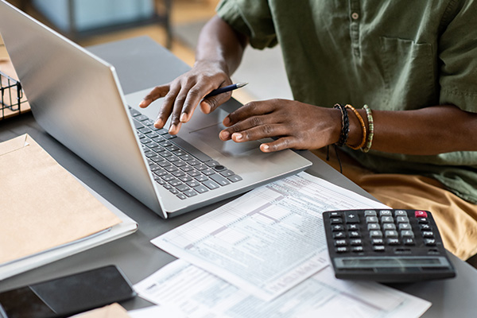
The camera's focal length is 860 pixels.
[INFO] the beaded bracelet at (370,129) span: 0.07 metres
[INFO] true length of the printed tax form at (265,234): 0.27 metres
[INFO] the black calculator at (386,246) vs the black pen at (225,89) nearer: the black calculator
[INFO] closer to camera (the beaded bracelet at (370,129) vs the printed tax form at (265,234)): the printed tax form
